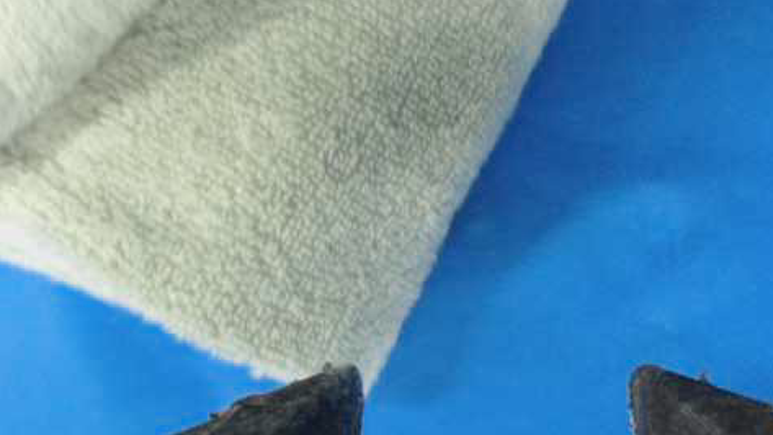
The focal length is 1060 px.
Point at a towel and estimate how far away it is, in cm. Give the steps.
Pixel: (254, 179)
Edge pixels: (135, 22), (468, 186)
Size in the image = sqrt((468 - 135)^2 + (186 - 22)^2) = 371 px
Real size ≈ 8.2 cm
Distance from the camera = focal length * real size / size in the image = 1060 * 8.2 / 371 = 23.4 cm
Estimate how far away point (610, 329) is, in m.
0.280
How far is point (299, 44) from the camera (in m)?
0.233
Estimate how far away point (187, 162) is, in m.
0.232
